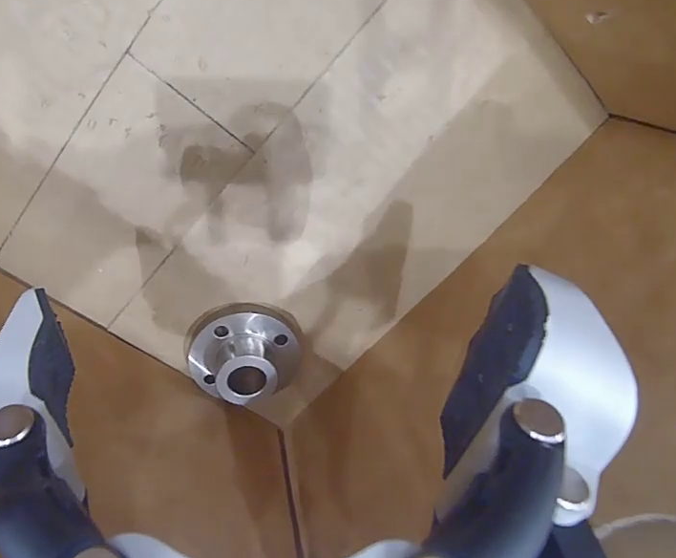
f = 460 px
**Question:** Could you estimate how far the small round metal flange located at (x=249, y=364) is from the camera in cm?
**Answer:** roughly 20.9 cm

**Question:** Between the spot at (x=583, y=403) and the spot at (x=219, y=520), what's closest to the camera?
**Answer:** the spot at (x=583, y=403)

**Question:** So how far is the small round metal flange located at (x=249, y=364) from the spot at (x=284, y=258) in cm?
**Answer:** roughly 5.1 cm

**Question:** Which is closest to the camera between the spot at (x=61, y=251) and the spot at (x=659, y=469)?
**Answer:** the spot at (x=659, y=469)

